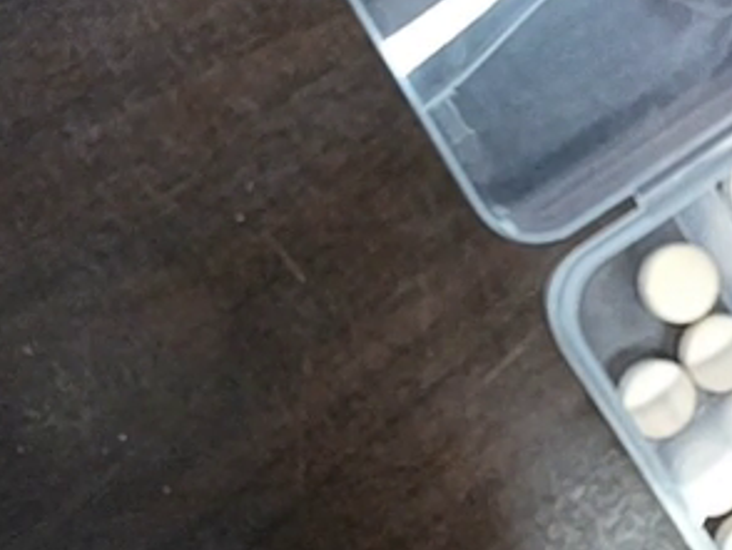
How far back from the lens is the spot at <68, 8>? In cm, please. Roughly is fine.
About 12 cm.

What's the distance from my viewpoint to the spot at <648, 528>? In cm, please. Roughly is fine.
About 12 cm from the camera.

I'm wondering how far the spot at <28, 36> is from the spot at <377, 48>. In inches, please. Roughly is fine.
2 in or so.

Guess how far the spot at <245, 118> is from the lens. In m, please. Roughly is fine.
The spot at <245, 118> sits about 0.12 m away.

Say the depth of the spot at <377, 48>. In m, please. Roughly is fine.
0.12 m or so.

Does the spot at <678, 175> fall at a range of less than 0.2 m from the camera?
yes

